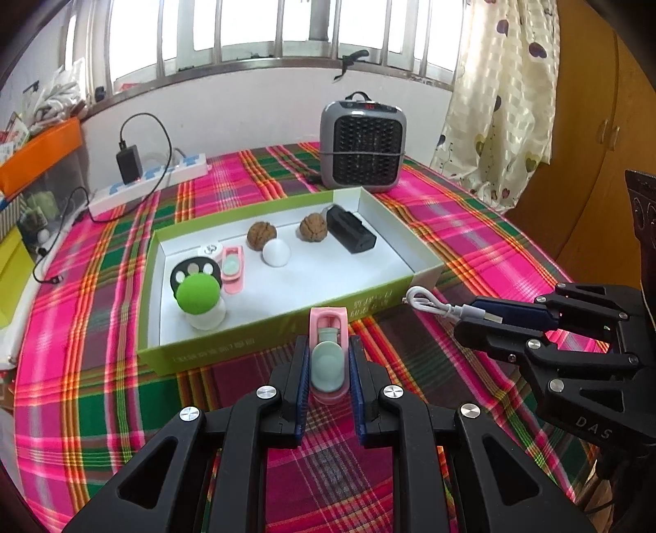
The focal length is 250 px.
(1) If a pointer landed on the white power strip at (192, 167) when it was meant for the grey fan heater, which direction would correct it, left or right?
Solution: right
(2) Moving straight at a fixed speed, which of the white power strip or the white ball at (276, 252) would take the camera more seconds to touch?
Solution: the white power strip
(3) Of right or left, which half of the picture lacks the white power strip?
Solution: right
(4) Suppose both were swapped for identical balls at the same spots. Which ball would appear larger, the white power strip or the white ball?
Solution: the white ball
(5) After turning the picture upside down, would the white ball end up nearer the bottom edge than the grey fan heater?
Solution: no
